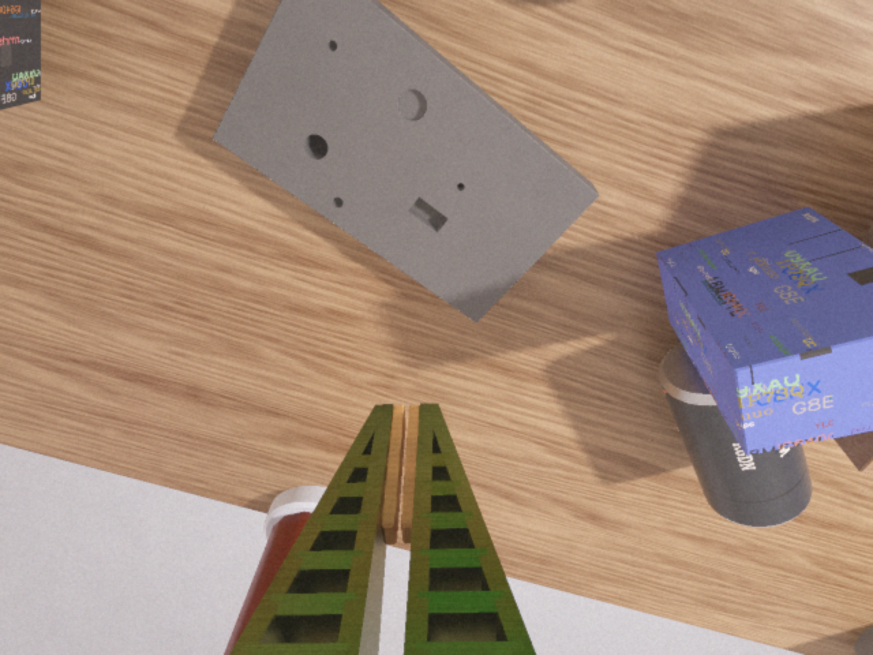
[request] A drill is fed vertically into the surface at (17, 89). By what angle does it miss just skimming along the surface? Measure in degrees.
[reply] About 0°
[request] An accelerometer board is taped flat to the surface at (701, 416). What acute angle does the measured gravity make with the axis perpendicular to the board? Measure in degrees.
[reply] About 37°
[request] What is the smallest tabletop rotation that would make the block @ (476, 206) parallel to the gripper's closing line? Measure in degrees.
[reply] About 39°
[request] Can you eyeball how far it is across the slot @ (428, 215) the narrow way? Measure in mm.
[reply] About 10 millimetres
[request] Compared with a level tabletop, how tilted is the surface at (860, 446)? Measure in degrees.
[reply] About 90°
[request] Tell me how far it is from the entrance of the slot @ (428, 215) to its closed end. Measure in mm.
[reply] About 7 millimetres
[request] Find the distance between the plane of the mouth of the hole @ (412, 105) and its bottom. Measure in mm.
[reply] About 3 millimetres
